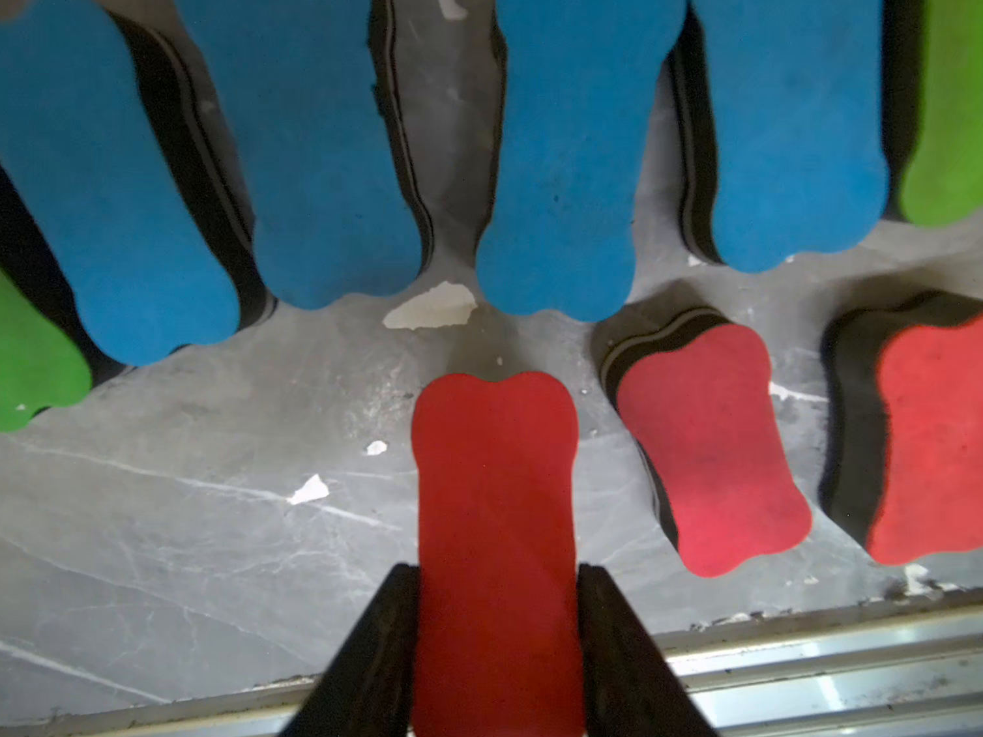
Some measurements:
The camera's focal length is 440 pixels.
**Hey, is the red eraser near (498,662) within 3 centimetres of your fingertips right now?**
yes

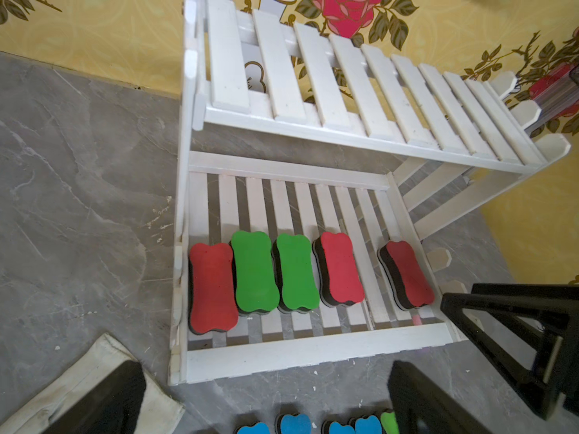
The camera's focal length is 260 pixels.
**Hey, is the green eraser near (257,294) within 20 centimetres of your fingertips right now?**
yes

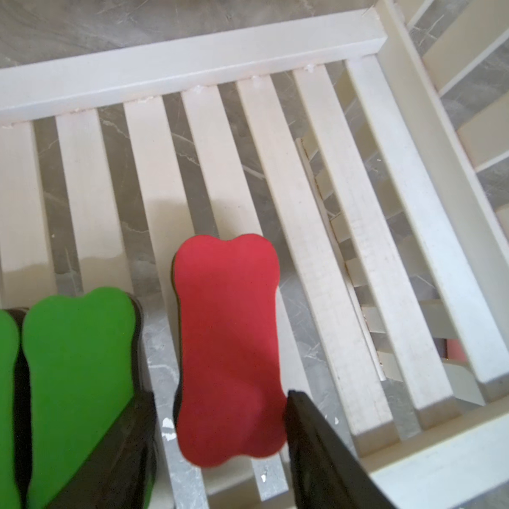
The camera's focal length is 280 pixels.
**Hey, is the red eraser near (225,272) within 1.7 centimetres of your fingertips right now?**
no

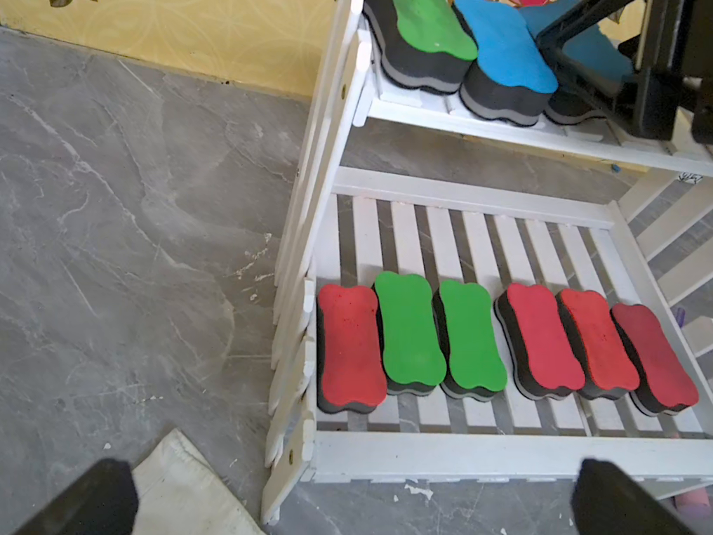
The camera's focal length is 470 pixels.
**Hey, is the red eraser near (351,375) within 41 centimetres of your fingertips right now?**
yes

